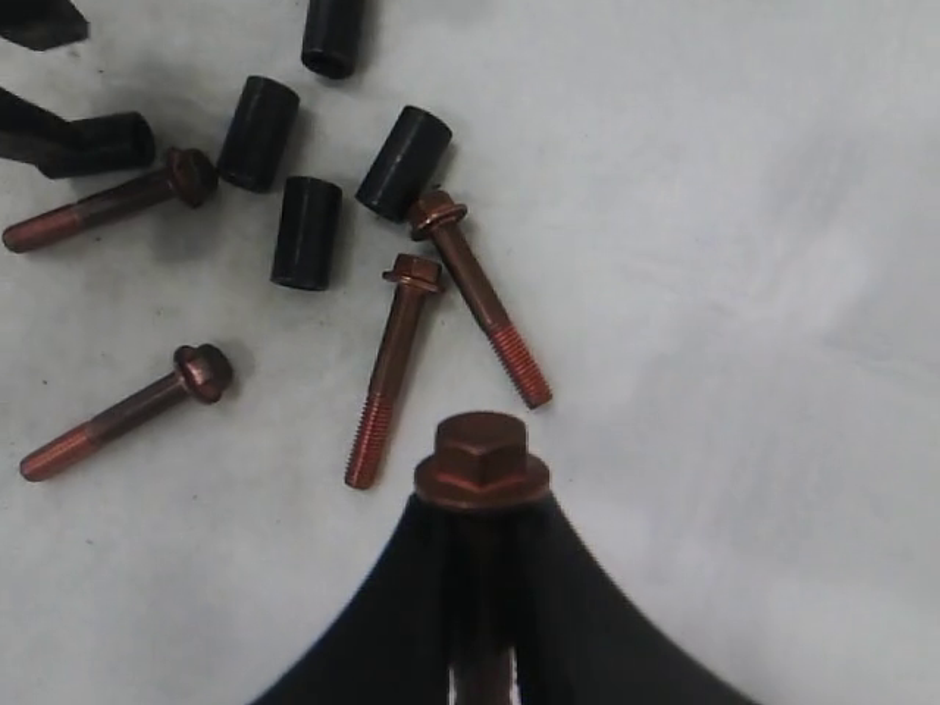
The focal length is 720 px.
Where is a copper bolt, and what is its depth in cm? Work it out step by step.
Location: (416, 275)
Endpoints: (374, 483), (417, 258)
Size in the image = sqrt((417 - 374)^2 + (483 - 258)^2) = 229 px
Actual size: about 7.1 cm
Depth = focal length * actual size / size in the image = 720 * 7.1 / 229 = 22.3 cm
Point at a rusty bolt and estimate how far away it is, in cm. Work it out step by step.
Location: (481, 469)
Endpoints: (423, 461), (541, 461)
Size in the image = 541 - 423 = 118 px
Actual size: about 1.7 cm
Depth = focal length * actual size / size in the image = 720 * 1.7 / 118 = 10.4 cm
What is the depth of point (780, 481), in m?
0.214
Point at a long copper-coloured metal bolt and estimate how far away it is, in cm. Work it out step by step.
Location: (200, 375)
Endpoints: (42, 446), (228, 361)
Size in the image = sqrt((228 - 42)^2 + (446 - 361)^2) = 205 px
Actual size: about 6.5 cm
Depth = focal length * actual size / size in the image = 720 * 6.5 / 205 = 22.8 cm
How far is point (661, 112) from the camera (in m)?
0.227
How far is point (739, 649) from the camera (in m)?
0.211
